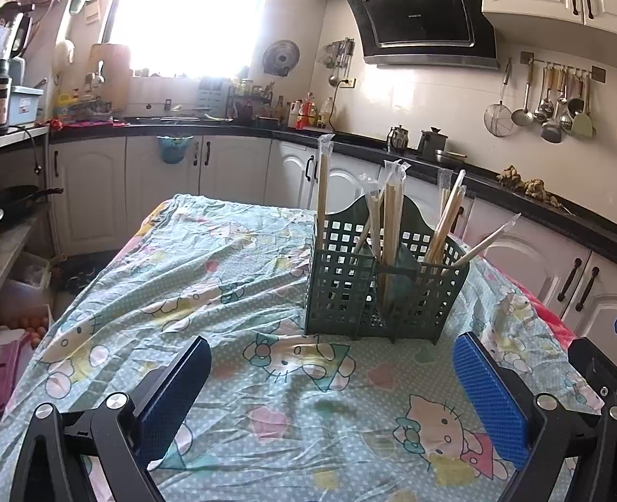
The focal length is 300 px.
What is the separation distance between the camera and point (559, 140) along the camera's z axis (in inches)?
34.27

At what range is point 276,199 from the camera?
1686mm

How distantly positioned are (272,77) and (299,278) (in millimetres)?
2041

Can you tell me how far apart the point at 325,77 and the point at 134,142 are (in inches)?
58.58

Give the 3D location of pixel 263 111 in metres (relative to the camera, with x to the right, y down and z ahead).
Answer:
(-0.330, -0.982, 1.934)

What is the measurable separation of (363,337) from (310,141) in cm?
117.2

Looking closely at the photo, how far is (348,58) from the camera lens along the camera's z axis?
1810 millimetres

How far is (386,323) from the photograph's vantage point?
1.099 feet

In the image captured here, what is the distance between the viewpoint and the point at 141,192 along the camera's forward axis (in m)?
1.330

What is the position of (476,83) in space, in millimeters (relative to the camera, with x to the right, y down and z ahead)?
(816, -849, 1142)

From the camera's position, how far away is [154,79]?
5.048 feet

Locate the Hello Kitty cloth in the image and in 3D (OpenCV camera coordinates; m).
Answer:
[280,401], at (-0.026, 0.131, 0.238)

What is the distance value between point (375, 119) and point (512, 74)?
0.913 m

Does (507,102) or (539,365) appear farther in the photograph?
(507,102)

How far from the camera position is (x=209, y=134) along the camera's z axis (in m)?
1.422

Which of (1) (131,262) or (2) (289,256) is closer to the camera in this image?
(1) (131,262)

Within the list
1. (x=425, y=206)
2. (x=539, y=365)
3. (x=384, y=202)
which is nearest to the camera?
(x=384, y=202)

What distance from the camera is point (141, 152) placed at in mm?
1245

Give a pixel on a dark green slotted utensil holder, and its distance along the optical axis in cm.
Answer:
(381,284), 31.1 cm
